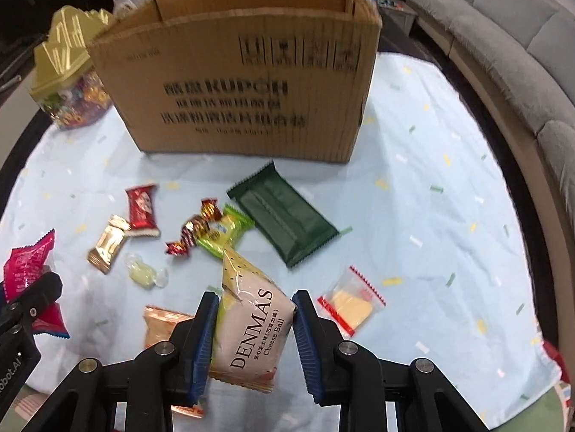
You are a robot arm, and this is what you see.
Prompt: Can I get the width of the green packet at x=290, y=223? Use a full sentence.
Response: The real-world width of the green packet at x=290, y=223 is close to 0.046 metres.

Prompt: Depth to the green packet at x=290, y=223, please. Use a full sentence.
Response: Along the camera's viewing axis, the green packet at x=290, y=223 is 0.217 metres out.

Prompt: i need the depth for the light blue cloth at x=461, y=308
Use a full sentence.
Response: The distance between the lens and the light blue cloth at x=461, y=308 is 0.171 metres.

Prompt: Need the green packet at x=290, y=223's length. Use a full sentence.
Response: The longest measurement of the green packet at x=290, y=223 is around 0.087 metres.

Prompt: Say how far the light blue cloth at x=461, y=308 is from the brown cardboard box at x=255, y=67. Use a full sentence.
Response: The direct distance between the light blue cloth at x=461, y=308 and the brown cardboard box at x=255, y=67 works out to 0.260 metres.

